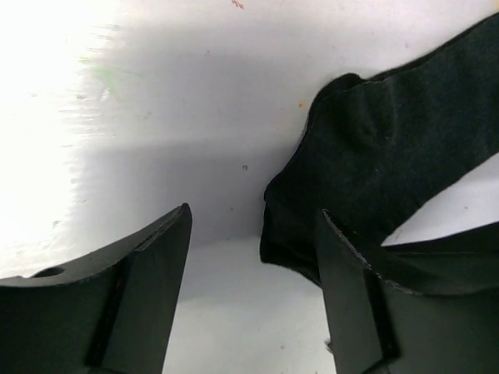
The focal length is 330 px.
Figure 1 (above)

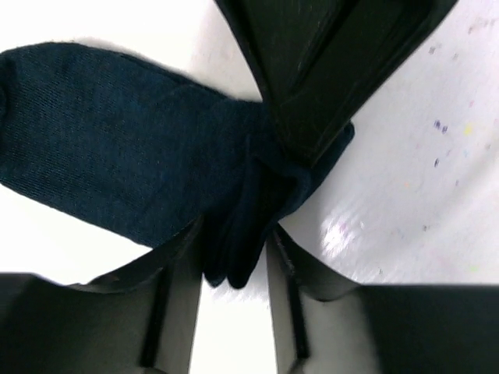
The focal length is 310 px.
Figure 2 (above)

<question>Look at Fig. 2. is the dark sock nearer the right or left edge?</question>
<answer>left</answer>
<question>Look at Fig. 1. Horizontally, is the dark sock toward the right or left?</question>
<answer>right</answer>
